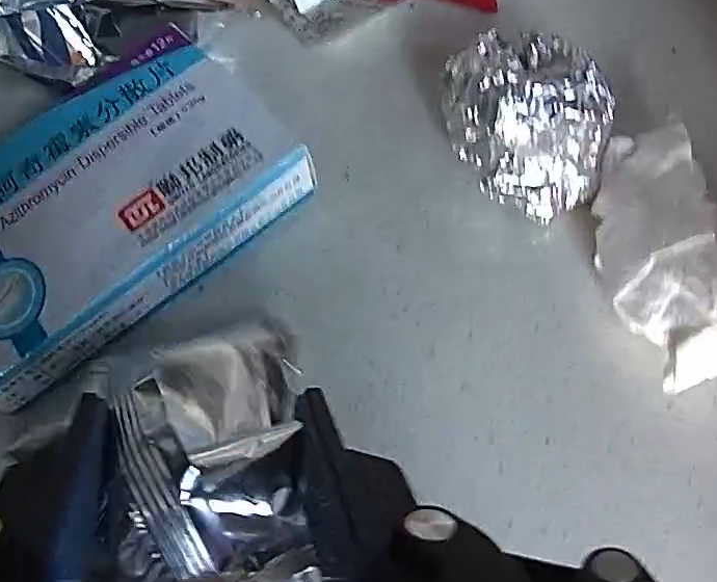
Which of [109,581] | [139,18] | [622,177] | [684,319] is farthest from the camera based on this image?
[139,18]

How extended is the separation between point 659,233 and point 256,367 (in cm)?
9.9

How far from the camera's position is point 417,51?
0.623ft

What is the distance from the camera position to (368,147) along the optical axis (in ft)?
0.58

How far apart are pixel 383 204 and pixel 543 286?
0.05 metres

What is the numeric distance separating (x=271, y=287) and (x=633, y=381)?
9.7 cm

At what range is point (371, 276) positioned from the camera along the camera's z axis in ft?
0.54

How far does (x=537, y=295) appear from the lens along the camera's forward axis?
160mm

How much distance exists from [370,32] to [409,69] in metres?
0.02

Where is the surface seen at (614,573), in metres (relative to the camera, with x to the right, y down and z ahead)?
(0.037, 0.038, 0.076)

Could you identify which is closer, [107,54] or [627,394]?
[627,394]

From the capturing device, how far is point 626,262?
0.474 ft

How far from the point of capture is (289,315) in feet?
0.53

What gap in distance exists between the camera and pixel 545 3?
197 mm

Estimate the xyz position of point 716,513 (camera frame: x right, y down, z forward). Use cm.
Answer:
(9.4, 5.6, 13.7)

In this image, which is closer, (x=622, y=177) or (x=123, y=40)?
(x=622, y=177)

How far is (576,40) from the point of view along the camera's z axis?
0.623 ft

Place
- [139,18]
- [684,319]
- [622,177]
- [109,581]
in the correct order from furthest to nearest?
[139,18] > [622,177] > [684,319] > [109,581]

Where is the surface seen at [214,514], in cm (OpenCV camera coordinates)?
(-2.4, 4.0, 10.8)

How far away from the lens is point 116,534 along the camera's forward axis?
103mm

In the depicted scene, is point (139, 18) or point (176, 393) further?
point (139, 18)

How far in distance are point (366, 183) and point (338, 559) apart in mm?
112

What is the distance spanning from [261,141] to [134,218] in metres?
0.04
